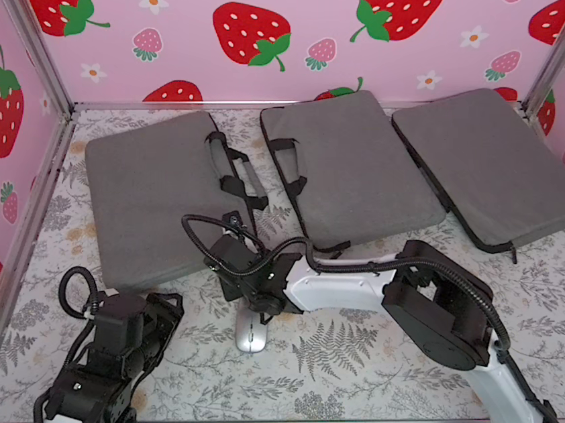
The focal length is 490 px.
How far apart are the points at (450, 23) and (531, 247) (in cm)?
50.9
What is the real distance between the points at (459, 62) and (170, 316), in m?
0.872
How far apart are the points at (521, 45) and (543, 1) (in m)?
0.113
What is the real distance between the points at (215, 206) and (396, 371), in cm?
45.5
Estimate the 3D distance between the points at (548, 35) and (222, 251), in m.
0.905
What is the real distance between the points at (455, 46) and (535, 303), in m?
0.583
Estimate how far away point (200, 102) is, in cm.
127.0
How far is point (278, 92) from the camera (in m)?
1.237
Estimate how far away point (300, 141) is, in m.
1.107
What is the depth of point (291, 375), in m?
0.834
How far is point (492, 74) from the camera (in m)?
1.211
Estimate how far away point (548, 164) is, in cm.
112.7
